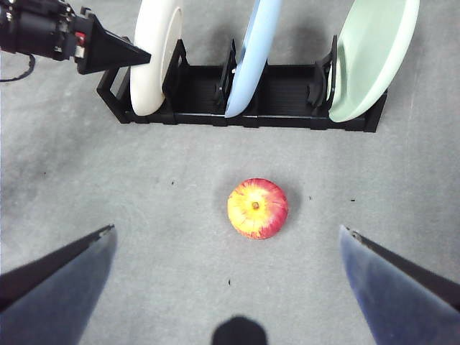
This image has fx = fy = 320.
From where this photo was taken, how far away is the red-and-yellow apple at (257, 206)?
A. 37 cm
B. 25 cm

A. 37 cm

How wide do my fingers need to spread to hold the red-and-yellow apple at (257, 206)?
A. 3 cm
B. 7 cm

B. 7 cm

Could you work out the distance between the blue plate at (259, 36) and the red-and-yellow apple at (257, 206)?
A. 40 cm
B. 19 cm

B. 19 cm

